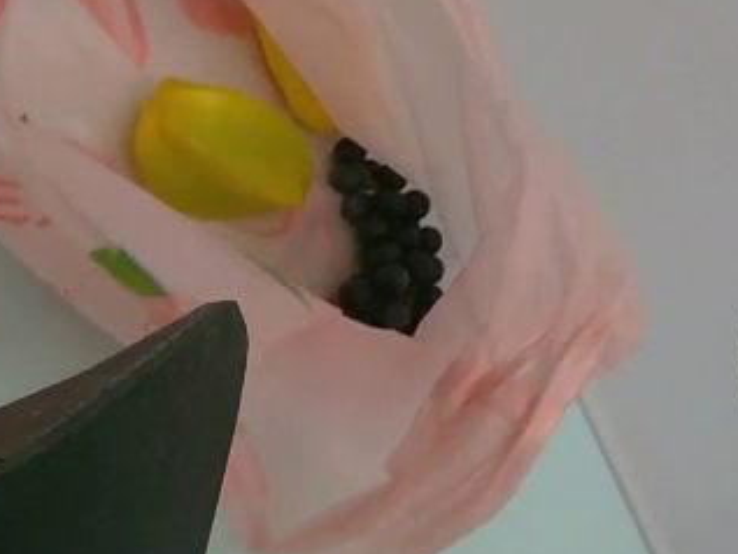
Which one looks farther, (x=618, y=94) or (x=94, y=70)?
(x=618, y=94)

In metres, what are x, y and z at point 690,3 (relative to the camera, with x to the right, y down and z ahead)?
(0.203, -0.174, 0.547)

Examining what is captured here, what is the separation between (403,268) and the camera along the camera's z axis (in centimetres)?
50.9

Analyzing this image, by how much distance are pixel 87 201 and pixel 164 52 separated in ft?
0.652

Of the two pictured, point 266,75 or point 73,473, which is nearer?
point 73,473

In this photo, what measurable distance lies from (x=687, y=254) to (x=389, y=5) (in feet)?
1.028

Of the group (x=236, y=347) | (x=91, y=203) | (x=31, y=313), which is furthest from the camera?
(x=31, y=313)

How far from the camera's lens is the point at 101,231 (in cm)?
28.1

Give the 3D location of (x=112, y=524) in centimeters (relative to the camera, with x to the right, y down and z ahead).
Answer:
(-2.8, 2.7, 10.8)

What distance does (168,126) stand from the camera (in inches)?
15.81

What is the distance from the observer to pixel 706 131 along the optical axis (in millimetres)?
574

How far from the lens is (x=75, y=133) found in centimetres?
40.9

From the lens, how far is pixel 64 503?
3.80 inches

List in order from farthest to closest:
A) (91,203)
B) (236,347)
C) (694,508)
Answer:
(694,508) > (91,203) > (236,347)

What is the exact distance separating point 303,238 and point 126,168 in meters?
0.107

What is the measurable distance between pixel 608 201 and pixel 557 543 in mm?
237

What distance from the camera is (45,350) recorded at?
1.229 ft

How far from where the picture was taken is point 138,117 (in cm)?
41.4

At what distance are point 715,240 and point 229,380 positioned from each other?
0.522 meters

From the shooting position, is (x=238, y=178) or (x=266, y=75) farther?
(x=266, y=75)

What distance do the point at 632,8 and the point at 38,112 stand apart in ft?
1.201

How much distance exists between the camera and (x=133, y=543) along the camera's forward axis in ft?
0.373

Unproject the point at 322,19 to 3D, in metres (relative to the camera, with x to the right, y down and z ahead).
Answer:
(-0.022, -0.123, 0.437)
